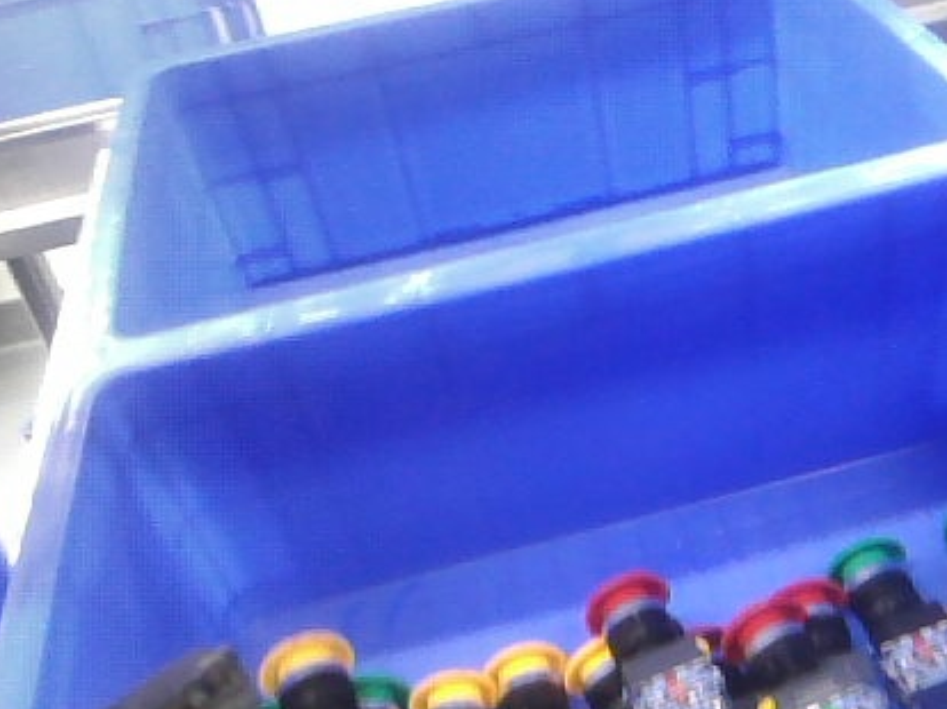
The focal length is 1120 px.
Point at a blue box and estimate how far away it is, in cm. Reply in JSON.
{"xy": [284, 163], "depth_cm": 73.0}
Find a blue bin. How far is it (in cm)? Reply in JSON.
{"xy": [772, 373], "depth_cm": 52.4}
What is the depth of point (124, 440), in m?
0.450
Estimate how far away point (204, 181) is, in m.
0.713
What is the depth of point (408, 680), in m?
0.511
